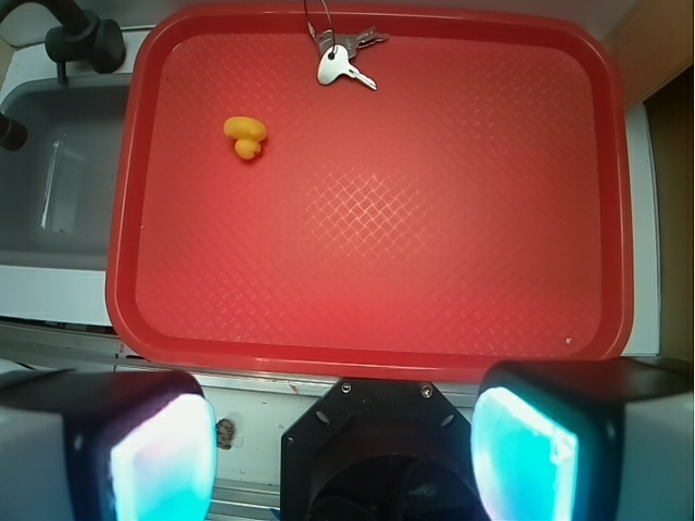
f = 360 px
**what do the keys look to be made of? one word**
metal

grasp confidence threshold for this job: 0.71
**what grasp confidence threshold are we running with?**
The grasp confidence threshold is 0.71.

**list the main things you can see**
red tray, keys on a ring, small yellow object, sink, faucet, gripper

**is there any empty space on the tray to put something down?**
yes, most of it is clear

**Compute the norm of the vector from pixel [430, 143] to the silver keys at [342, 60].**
roughly 10.4 centimetres

